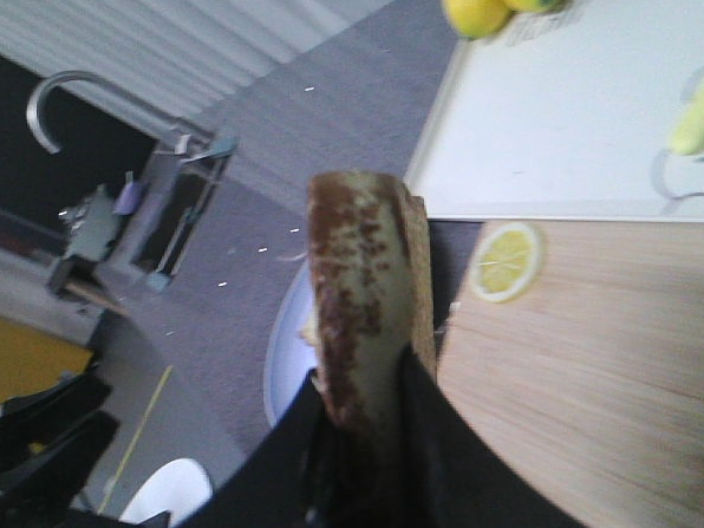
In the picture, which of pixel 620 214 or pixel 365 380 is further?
pixel 620 214

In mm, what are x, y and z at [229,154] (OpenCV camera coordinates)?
(-262, -235, 1243)

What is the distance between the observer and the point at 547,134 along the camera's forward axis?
1.433 feet

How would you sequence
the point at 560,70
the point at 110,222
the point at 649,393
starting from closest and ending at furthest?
the point at 649,393 → the point at 560,70 → the point at 110,222

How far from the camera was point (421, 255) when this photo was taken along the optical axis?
0.156m

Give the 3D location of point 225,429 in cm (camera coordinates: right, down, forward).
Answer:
(-14.5, 18.9, 67.6)

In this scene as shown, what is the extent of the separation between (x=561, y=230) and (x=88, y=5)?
52.31 inches

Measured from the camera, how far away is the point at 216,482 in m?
0.633

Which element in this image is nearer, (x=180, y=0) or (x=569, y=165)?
(x=569, y=165)

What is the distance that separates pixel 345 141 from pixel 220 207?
1.441 feet

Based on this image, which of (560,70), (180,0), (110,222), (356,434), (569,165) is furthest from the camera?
(110,222)

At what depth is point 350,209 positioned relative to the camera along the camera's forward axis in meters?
0.104

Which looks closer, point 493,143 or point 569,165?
point 569,165

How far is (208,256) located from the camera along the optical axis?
3.386ft

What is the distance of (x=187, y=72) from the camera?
4.881 feet

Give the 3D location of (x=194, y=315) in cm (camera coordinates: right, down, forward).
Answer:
(-25.6, 8.4, 95.2)

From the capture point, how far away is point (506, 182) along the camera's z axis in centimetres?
45.0

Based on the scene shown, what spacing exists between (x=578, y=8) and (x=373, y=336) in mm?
471

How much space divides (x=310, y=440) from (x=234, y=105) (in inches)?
56.10

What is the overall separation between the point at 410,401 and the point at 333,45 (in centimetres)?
96.6

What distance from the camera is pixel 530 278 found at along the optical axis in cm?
36.2

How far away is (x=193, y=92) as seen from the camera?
161.7 cm

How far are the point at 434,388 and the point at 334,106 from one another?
0.793m
